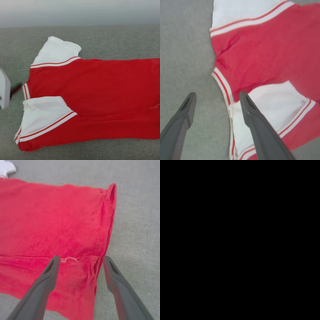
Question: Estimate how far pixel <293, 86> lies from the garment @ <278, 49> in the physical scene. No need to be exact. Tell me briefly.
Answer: They're about 8 cm apart.

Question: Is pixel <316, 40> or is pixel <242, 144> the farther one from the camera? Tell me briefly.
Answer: That would be pixel <316, 40>.

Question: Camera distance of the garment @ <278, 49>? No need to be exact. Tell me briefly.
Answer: Close to 23 cm.

